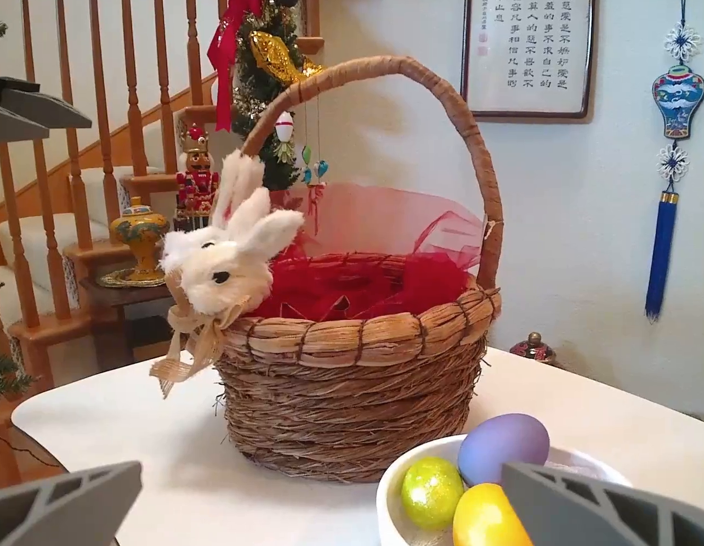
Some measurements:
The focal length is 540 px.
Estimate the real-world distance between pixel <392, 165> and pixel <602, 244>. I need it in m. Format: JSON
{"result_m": 0.66}
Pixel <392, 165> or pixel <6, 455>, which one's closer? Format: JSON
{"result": "pixel <6, 455>"}
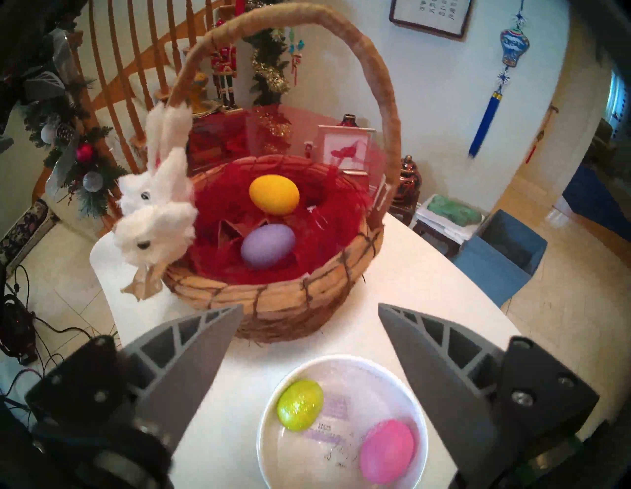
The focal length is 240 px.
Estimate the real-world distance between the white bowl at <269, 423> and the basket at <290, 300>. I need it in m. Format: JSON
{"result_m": 0.11}
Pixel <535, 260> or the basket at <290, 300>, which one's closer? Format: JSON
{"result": "basket at <290, 300>"}
